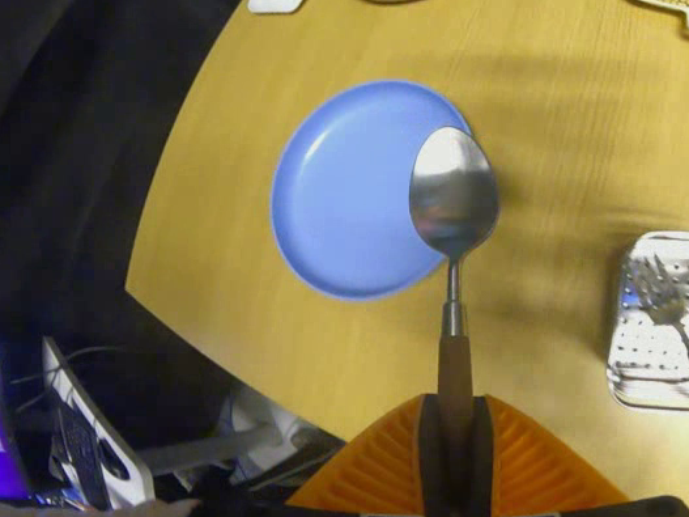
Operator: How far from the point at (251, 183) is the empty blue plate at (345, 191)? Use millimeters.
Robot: 138 millimeters
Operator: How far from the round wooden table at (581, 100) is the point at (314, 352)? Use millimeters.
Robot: 343 millimeters
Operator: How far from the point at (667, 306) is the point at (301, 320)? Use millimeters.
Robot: 310 millimeters
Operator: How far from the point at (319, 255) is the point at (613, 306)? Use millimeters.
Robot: 250 millimeters
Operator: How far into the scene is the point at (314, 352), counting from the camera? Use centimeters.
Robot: 38.9 centimeters
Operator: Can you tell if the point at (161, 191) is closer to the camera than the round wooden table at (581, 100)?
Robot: no
